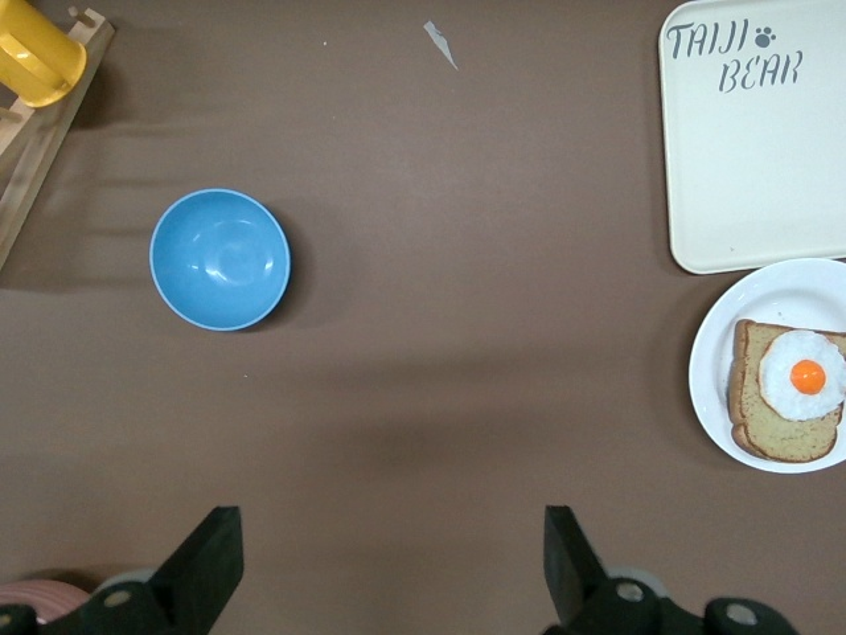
The range from the camera to the blue bowl at x=218, y=248 is 520 mm.
The distance between the lens and the tray at x=754, y=72 is 503 mm.
From the blue bowl at x=218, y=248 to the tray at x=754, y=72 it is 564 mm.
In the real scene, the bread at x=771, y=437 and the plate at x=800, y=291 are separated by 150 mm, point to point.
The real-world width of the blue bowl at x=218, y=248 is close to 132 mm.
